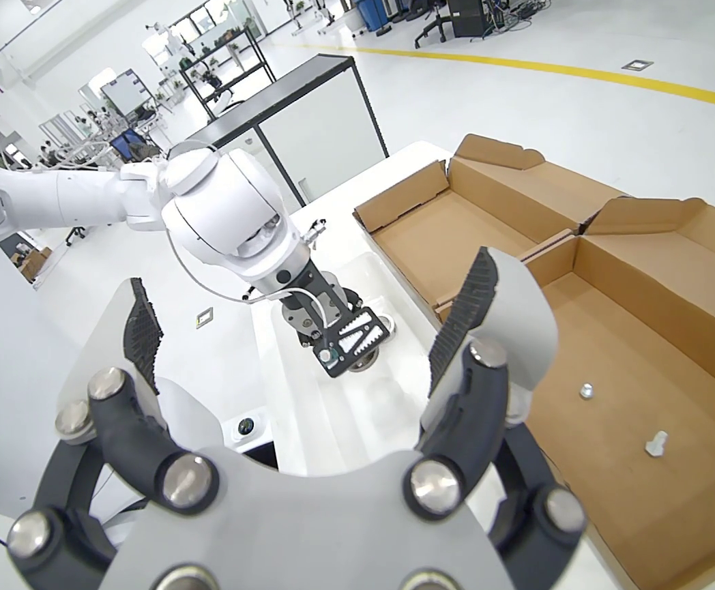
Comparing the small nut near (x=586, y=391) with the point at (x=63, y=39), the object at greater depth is the point at (x=63, y=39).
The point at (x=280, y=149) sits 0.99 m from the camera.
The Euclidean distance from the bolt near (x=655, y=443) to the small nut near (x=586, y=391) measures 0.07 m.
